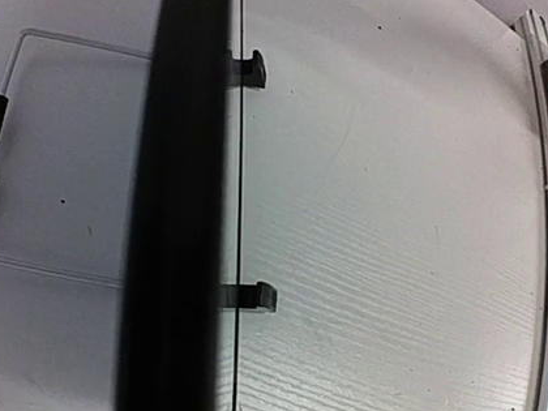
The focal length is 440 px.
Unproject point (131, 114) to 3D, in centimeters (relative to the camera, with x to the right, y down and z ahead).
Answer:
(-9.0, -5.9, 26.8)

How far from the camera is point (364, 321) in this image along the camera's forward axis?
0.278 m

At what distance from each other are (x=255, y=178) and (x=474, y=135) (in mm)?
239

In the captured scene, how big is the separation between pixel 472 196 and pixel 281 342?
0.221m

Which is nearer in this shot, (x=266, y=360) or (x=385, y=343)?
(x=266, y=360)

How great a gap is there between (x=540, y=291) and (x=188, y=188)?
1.082 ft

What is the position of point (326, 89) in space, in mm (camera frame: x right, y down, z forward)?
(42, -90, 339)

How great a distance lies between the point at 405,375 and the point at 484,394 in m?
0.084

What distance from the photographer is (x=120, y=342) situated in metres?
0.217

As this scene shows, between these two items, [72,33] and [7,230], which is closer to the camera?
[7,230]

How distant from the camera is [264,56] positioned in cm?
32.8

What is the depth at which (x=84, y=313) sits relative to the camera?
21.6 centimetres

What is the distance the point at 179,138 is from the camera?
10.77 inches

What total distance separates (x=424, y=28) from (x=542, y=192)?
0.212 m

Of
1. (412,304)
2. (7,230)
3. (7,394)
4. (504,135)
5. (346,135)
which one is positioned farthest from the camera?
(504,135)

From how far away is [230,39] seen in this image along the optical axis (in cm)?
32.2

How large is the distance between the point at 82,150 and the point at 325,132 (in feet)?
0.557

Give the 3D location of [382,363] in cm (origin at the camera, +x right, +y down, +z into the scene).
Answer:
(7.3, 10.1, 27.2)

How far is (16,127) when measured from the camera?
0.772 ft

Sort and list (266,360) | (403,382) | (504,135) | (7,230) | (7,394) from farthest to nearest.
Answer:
(504,135) → (403,382) → (266,360) → (7,230) → (7,394)

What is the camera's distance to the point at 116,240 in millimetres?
237

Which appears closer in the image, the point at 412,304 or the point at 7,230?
the point at 7,230

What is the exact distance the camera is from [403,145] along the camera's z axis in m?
0.349
